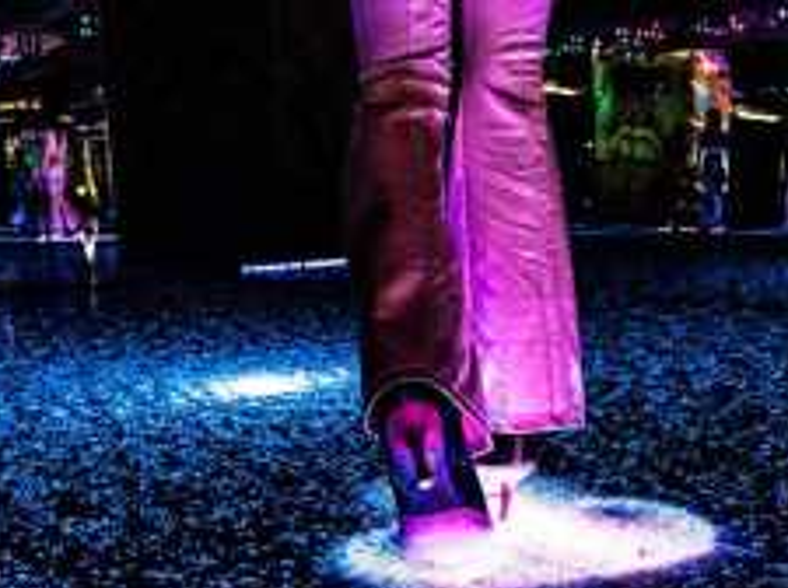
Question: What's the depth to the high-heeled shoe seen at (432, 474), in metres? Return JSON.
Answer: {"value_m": 1.41}

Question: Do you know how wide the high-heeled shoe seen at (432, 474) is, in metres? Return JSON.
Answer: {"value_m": 0.08}

